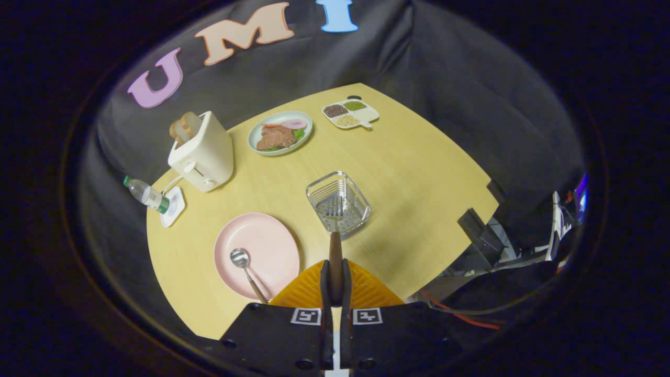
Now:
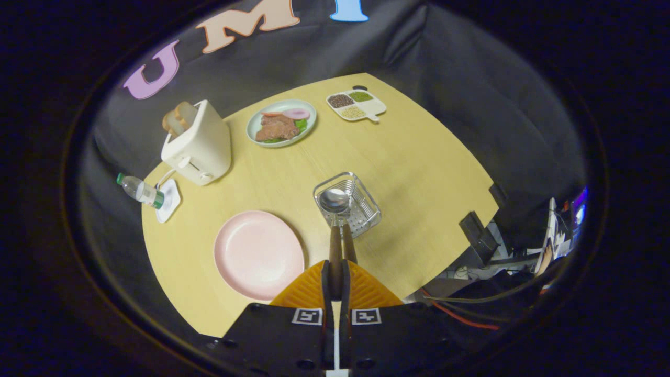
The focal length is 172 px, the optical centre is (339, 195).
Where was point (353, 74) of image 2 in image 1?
[347, 85]
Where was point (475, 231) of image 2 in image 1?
[475, 228]
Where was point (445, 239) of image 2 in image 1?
[444, 237]
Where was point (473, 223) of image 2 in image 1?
[472, 220]
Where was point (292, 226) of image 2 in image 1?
[289, 227]
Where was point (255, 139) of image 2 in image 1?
[256, 148]
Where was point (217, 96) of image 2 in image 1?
[220, 108]
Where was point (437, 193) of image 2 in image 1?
[432, 192]
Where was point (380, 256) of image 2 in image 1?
[376, 256]
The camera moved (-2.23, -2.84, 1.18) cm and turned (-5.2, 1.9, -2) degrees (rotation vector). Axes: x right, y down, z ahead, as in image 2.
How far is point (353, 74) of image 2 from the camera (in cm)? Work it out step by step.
Same point in image 1: (347, 85)
Lens distortion: too large to triangulate
Depth by eye ≈ 60.5 cm
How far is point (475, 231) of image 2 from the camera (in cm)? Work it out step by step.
Same point in image 1: (475, 228)
Lens distortion: too large to triangulate
Depth by eye ≈ 31.5 cm
